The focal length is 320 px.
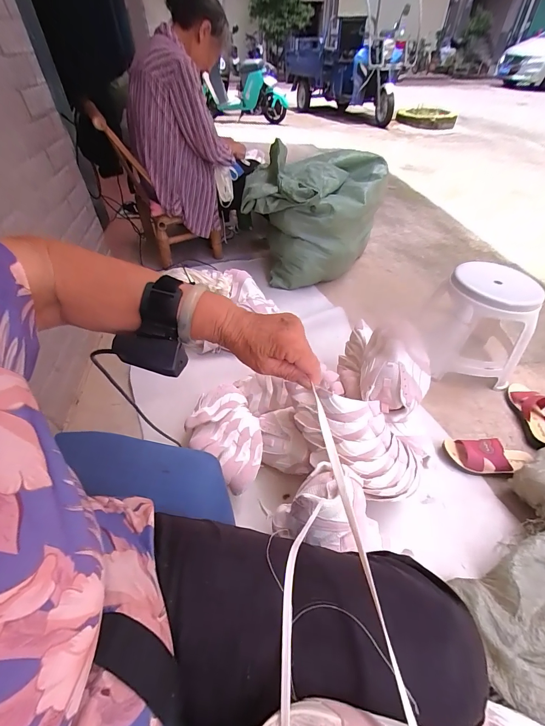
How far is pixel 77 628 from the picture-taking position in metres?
0.169

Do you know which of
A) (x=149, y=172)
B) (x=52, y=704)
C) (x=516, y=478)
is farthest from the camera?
(x=149, y=172)

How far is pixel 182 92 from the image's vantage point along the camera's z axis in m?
1.028

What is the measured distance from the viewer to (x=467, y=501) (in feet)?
2.601

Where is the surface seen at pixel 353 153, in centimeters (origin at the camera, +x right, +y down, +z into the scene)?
(33.7, -87.6, 134.6)

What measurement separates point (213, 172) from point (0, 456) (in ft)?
4.395

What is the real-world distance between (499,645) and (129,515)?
25.56 inches

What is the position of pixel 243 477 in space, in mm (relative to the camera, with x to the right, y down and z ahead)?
(-60, 238, 673)

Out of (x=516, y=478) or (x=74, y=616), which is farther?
(x=516, y=478)

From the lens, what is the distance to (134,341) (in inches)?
12.71

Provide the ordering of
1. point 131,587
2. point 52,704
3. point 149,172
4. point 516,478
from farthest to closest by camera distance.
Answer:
point 149,172, point 516,478, point 131,587, point 52,704

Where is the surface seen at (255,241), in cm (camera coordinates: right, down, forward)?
(-8.7, -61.3, 162.5)

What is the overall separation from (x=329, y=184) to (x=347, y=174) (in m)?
0.099

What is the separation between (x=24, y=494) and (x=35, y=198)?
0.950 m

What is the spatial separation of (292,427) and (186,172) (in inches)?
40.98

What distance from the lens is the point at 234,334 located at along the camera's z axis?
1.054 ft

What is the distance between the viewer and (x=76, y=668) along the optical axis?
168mm

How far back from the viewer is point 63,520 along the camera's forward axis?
18.3 cm

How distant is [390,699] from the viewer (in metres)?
0.220

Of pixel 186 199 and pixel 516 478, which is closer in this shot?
pixel 516 478

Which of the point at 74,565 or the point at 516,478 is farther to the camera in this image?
the point at 516,478

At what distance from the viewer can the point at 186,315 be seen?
0.320 metres

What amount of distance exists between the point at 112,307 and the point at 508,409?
1.127 m
